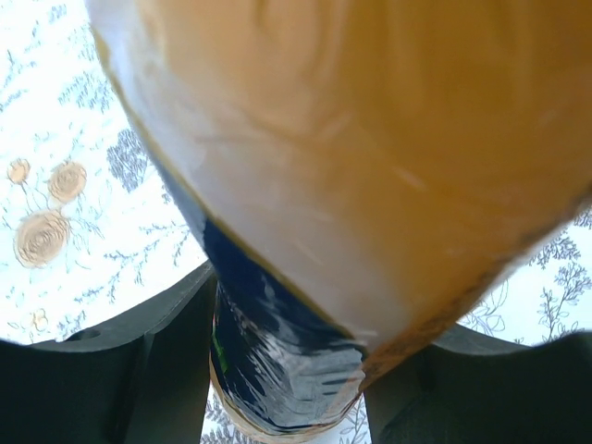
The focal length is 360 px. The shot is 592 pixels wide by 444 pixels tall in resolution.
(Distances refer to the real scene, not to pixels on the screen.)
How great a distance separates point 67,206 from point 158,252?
0.242ft

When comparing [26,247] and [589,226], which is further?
[26,247]

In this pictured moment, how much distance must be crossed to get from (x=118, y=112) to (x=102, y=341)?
0.746 ft

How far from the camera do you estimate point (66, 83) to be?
0.27 m

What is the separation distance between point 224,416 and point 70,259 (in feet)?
0.45

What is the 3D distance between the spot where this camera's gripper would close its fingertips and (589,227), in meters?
0.18

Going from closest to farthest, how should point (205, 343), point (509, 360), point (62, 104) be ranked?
point (509, 360), point (205, 343), point (62, 104)

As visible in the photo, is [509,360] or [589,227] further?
[589,227]

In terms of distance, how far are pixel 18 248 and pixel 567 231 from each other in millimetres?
336

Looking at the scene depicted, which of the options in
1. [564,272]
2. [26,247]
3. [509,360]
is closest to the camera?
[509,360]

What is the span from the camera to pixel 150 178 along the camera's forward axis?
0.24 meters

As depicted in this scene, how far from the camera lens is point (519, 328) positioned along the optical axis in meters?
0.19

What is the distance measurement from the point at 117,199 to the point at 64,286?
2.47 inches

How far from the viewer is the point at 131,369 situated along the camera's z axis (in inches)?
2.59

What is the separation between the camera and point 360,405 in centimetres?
19.1

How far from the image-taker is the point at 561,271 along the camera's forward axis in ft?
0.65

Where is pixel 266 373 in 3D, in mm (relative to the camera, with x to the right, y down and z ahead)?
(-6, 37, 91)

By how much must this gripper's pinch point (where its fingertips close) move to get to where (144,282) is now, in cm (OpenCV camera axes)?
(-8.6, 1.7, 7.0)

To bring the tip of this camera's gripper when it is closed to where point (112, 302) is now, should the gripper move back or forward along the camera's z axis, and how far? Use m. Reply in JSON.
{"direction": "forward", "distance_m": 0.068}

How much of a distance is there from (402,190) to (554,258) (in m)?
0.20

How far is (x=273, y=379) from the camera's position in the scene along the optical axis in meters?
0.09

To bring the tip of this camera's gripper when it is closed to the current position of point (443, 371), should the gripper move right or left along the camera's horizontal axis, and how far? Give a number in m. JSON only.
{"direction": "right", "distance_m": 0.027}

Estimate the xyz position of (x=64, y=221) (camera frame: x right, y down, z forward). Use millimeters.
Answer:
(-147, -2, 235)

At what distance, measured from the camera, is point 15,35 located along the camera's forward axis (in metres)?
0.28

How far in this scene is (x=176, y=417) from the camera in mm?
91

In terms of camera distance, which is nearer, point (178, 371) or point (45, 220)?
point (178, 371)

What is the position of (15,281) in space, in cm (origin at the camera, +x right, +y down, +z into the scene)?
(-17.3, 3.6, 22.7)
